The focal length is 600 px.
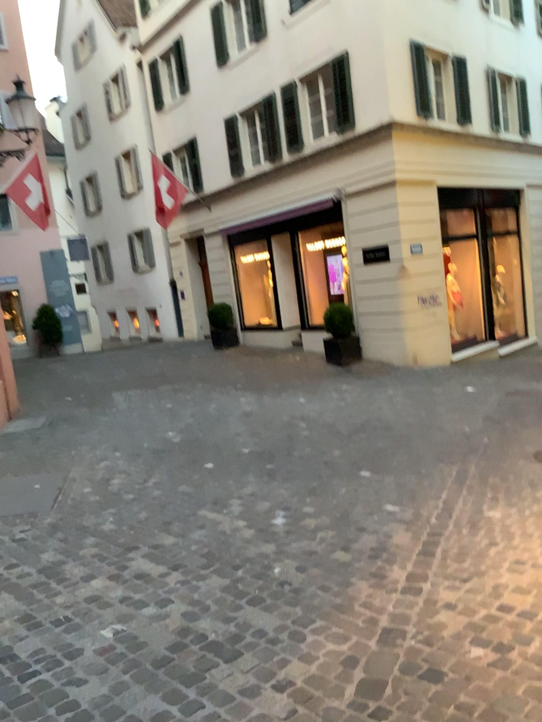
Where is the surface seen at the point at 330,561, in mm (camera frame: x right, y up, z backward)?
(341, -1174, -3396)

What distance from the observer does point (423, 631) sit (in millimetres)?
2609

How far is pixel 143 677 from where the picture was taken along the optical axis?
2.37 meters

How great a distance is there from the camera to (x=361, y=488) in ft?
14.6

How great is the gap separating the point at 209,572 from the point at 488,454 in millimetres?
2513

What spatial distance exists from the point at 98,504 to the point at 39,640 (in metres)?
1.88

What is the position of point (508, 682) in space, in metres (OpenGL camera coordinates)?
(0.87, -1.21, -2.20)

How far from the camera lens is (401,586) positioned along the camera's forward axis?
3045 mm

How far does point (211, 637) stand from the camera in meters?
2.67

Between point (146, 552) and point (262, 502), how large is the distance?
1.00m

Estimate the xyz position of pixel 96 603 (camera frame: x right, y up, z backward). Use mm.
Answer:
(-884, -1276, -3066)

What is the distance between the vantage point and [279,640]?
2.62 m

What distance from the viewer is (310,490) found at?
177 inches

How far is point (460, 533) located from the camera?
3590 millimetres

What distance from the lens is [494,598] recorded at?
2.85 metres
